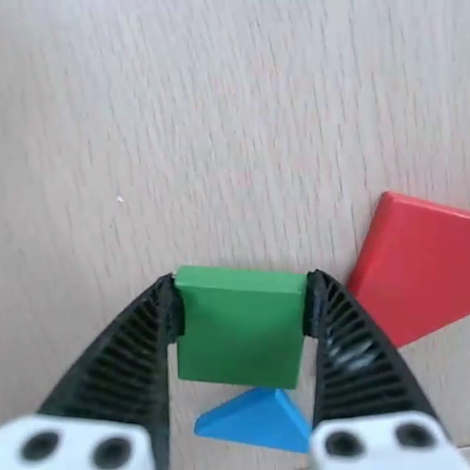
Tell me how wide the green square at (240, 328) is. Answer in m.
0.034
Compute the norm of the vector from the red triangle at (445, 265) to the green square at (240, 328). Answer in m.
0.069
Can you tell how far the small blue triangle at (254, 420) is from the camera in m?
0.157
